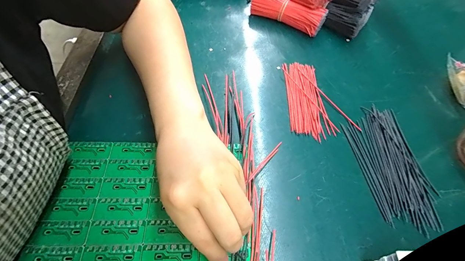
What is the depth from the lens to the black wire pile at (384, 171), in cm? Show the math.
Edges: (364, 107), (424, 236)
Actual span across the view ≈ 15.8 cm
Apparent span = sqrt((424 - 364)^2 + (236 - 107)^2) = 142 px
Focal length ≈ 240 px
Distance from the camera = focal length * actual span / apparent span = 240 * 15.8 / 142 = 26.7 cm
